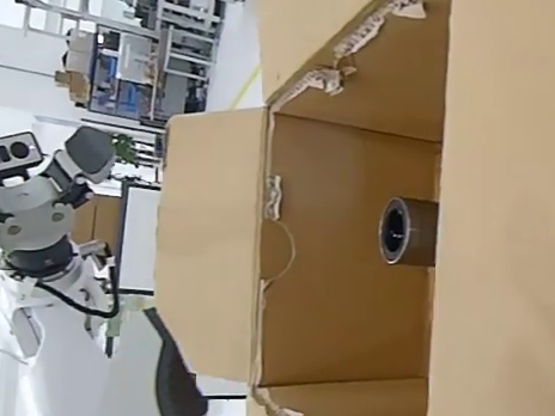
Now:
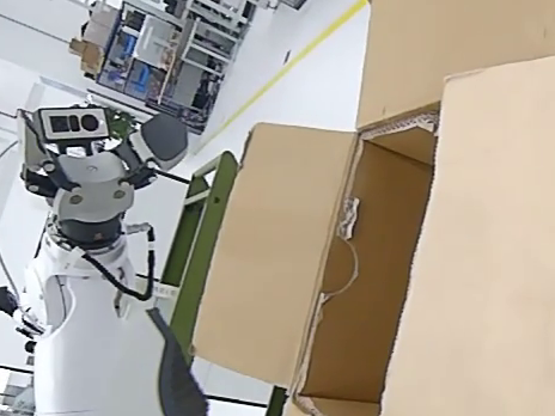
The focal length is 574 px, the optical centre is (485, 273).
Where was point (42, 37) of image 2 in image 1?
[27, 76]
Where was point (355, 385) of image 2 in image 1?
[319, 367]
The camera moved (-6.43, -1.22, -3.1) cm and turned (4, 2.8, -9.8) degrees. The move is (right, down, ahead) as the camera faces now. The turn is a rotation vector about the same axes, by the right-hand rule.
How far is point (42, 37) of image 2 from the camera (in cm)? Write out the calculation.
In image 1: (27, 76)
Lens distortion: too large to triangulate
Depth by eye ≈ 472.9 cm
